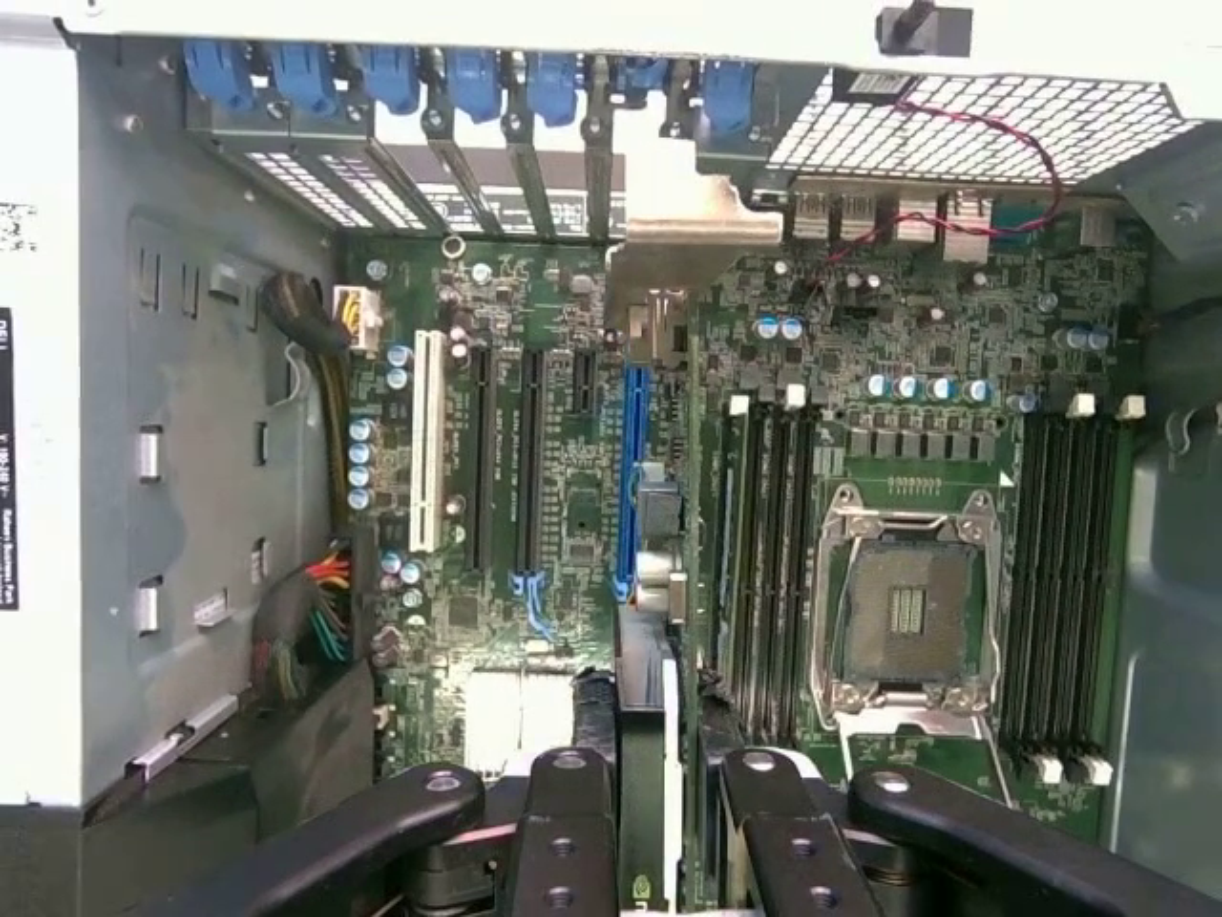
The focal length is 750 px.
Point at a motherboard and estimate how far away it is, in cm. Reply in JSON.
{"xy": [875, 447], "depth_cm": 30.0}
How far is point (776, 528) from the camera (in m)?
0.304
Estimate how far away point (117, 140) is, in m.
0.166
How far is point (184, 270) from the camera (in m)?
0.196
